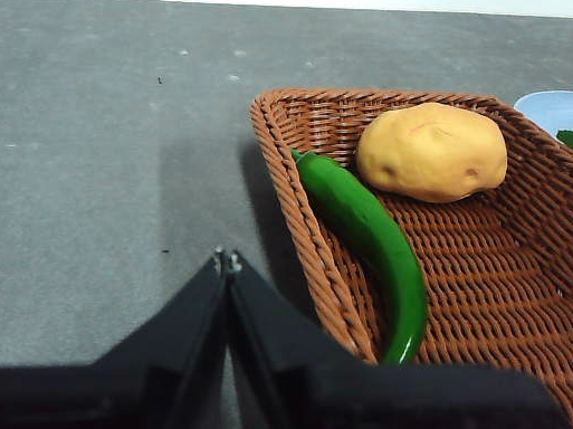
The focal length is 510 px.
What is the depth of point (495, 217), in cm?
34.1
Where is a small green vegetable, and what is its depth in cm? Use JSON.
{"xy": [349, 208], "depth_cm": 29.2}
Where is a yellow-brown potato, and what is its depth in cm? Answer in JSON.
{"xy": [428, 152], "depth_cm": 31.1}
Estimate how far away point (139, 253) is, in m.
0.301
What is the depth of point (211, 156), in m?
0.397
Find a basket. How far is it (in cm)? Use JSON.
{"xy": [495, 250], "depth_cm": 31.3}
